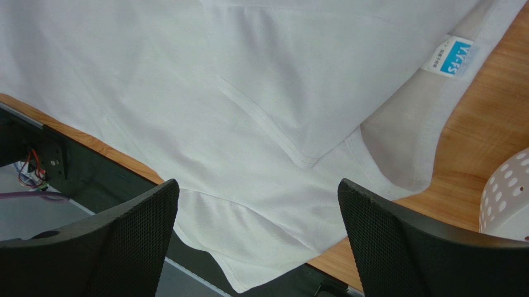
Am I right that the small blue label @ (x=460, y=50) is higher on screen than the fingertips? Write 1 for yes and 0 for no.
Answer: 1.
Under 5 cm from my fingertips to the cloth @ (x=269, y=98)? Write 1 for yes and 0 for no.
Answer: 0
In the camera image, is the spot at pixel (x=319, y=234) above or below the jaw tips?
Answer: Below.
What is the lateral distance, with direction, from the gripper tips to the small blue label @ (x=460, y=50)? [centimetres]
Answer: Right 13.6 cm.
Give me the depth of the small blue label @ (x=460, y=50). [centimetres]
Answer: 18.0 cm.
